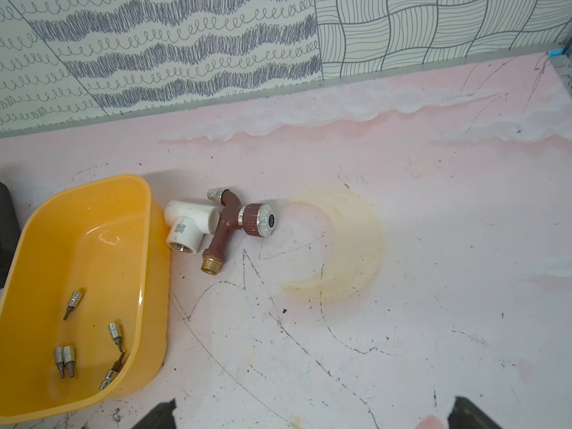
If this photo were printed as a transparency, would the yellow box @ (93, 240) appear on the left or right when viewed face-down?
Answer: right
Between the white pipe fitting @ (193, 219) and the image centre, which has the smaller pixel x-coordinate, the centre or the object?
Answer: the object
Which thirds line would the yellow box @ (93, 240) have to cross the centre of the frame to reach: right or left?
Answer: right
